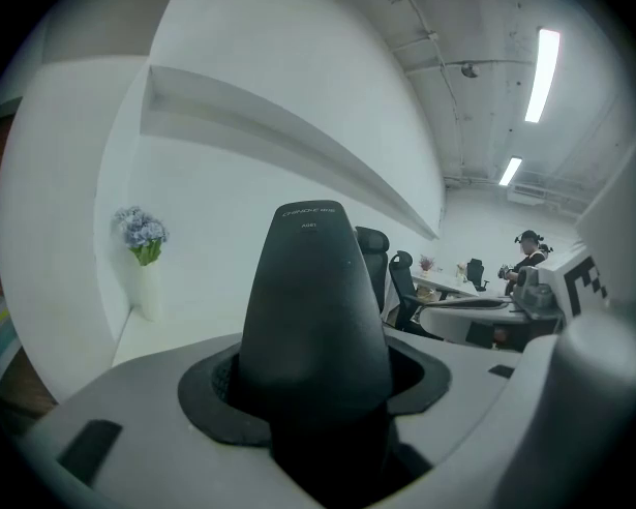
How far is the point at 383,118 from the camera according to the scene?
0.793 metres

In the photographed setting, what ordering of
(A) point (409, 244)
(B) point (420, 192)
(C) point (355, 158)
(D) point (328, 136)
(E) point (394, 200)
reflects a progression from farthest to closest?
(A) point (409, 244), (B) point (420, 192), (E) point (394, 200), (C) point (355, 158), (D) point (328, 136)

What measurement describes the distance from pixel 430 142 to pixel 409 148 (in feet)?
4.189

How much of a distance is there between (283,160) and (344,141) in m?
0.291

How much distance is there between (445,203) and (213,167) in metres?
4.709

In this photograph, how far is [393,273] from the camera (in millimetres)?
1248

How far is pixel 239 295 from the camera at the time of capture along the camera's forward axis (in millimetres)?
612

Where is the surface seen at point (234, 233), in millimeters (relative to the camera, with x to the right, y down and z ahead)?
(-320, -81, 552)

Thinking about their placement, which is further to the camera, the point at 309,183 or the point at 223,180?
the point at 309,183

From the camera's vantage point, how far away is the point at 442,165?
2.574m

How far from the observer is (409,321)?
1.172 meters

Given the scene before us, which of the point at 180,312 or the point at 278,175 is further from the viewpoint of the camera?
the point at 278,175

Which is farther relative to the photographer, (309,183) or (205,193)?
(309,183)

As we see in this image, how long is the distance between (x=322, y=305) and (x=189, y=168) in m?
0.618

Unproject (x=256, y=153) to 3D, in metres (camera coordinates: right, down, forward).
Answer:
(-0.242, -0.400, 0.530)

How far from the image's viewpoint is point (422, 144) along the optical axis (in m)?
1.427

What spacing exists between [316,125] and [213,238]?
0.577 meters

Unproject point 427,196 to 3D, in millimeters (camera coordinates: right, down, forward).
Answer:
(1500, -797, 1805)

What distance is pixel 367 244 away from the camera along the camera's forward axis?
102.8 centimetres

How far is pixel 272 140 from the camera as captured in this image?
55.4 cm

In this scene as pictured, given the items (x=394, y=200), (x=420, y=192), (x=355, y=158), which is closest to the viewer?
(x=355, y=158)

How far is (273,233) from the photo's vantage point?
0.110 metres

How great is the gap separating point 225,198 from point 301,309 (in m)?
0.586
